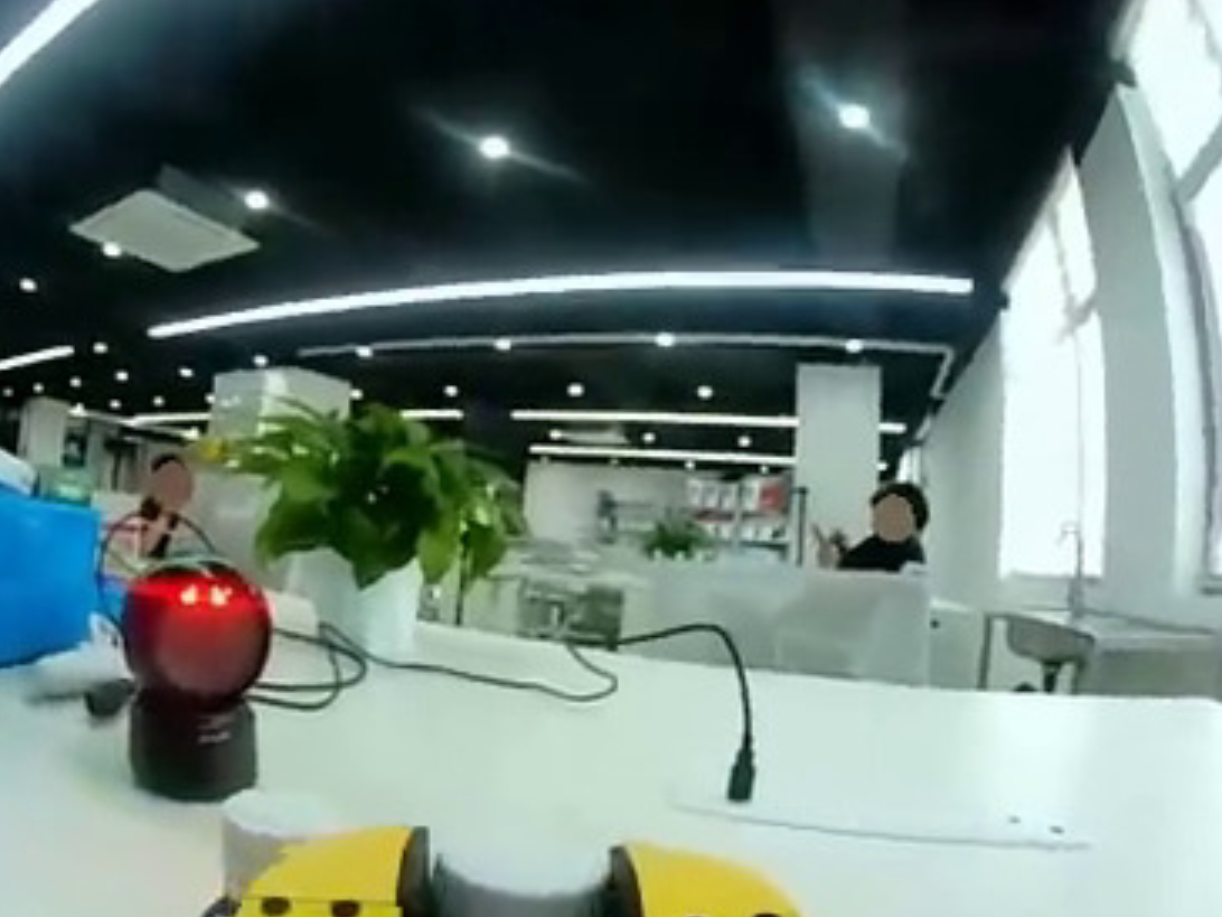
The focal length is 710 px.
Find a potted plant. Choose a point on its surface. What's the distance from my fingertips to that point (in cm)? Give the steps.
Where the fingertips would meet: at (605, 789), depth ~ 12.8 cm
Potted plant: at (394, 508), depth ~ 80.5 cm
Forward = object depth - fingertip depth = 80.5 - 12.8 = 67.7 cm
Right of the fingertips ~ -18.5 cm
Down from the fingertips ~ -4.5 cm
Straight-line distance = sqrt(forward**2 + right**2 + down**2) = sqrt(67.7**2 + (-18.5)**2 + (-4.5)**2) = 70.3 cm
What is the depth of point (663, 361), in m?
5.242
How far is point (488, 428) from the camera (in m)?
5.321
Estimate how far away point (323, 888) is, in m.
0.082
